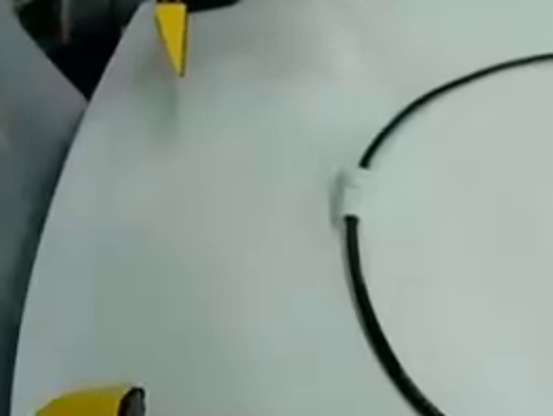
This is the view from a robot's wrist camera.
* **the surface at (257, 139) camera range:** 31.7 centimetres
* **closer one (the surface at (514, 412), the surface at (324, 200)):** the surface at (514, 412)
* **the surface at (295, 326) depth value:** 21.2 centimetres
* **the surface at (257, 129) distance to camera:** 32.4 centimetres
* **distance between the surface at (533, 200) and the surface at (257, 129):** 19.7 centimetres
